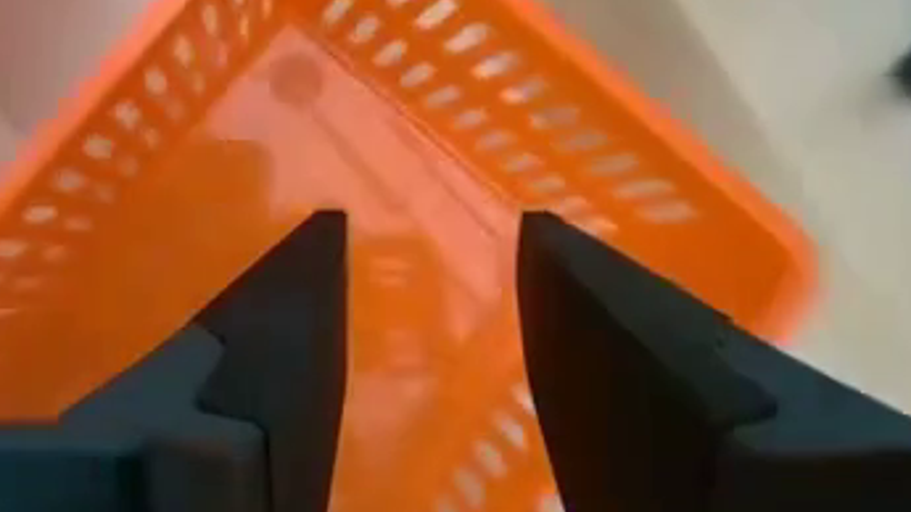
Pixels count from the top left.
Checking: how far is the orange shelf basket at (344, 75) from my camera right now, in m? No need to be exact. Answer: about 0.19 metres
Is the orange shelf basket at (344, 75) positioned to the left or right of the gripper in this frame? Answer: left
